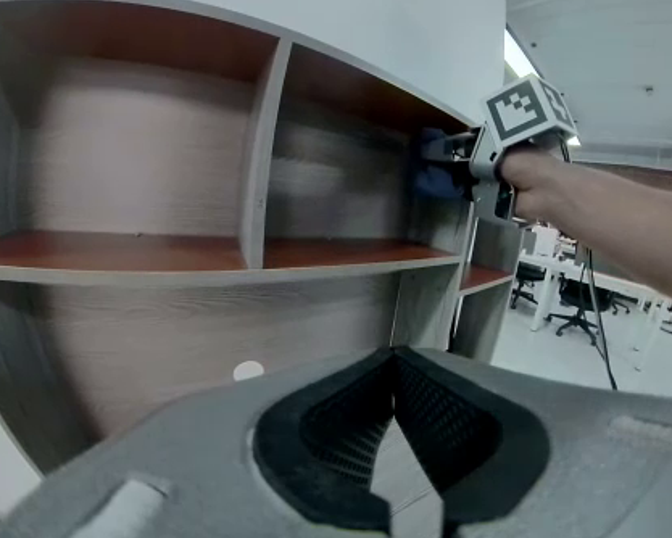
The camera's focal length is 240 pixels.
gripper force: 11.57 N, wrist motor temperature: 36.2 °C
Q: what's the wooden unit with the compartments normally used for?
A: it's normally used for storing or displaying things like books.
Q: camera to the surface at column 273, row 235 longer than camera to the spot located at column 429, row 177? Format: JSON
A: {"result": true}
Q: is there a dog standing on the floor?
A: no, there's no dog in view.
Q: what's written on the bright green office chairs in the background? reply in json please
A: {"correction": "the office chairs in the background are black, not bright green", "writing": "none that can be made out"}
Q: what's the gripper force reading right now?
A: the gripper force is reading 11.57 N.
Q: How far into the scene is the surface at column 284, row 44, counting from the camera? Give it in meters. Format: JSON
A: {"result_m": 0.161}
